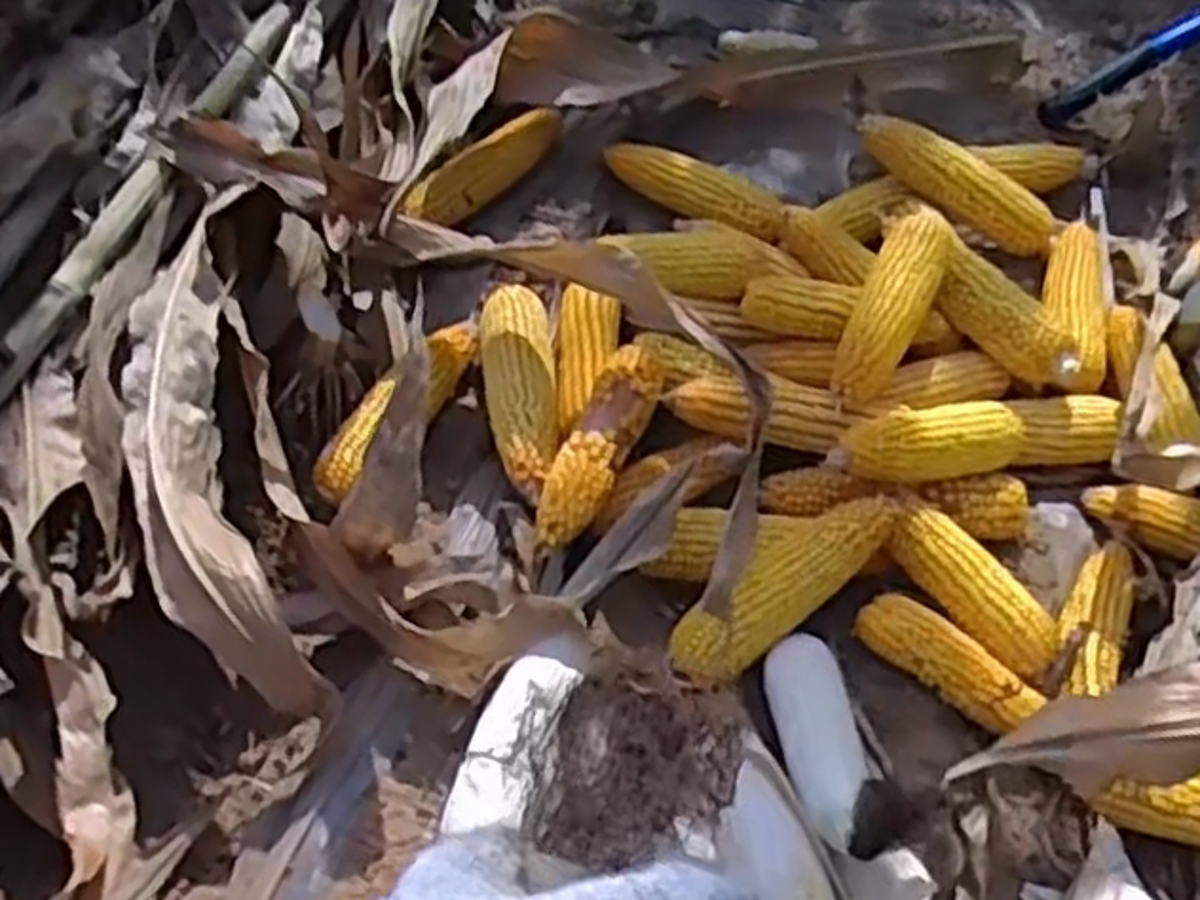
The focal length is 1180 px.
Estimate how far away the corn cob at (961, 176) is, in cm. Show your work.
Opposite edges: (861, 120), (1050, 241)
Actual span ~ 19.9 cm
Span in the image = sqrt((1050 - 861)**2 + (241 - 120)**2) = 224 px
Distance from the camera = focal length * actual span / span in the image = 1180 * 19.9 / 224 = 104.8 cm
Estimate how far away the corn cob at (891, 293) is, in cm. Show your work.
Opposite edges: (930, 206), (851, 405)
Actual span ~ 16.6 cm
Span in the image = sqrt((930 - 851)**2 + (405 - 206)**2) = 214 px
Distance from the camera = focal length * actual span / span in the image = 1180 * 16.6 / 214 = 91.5 cm
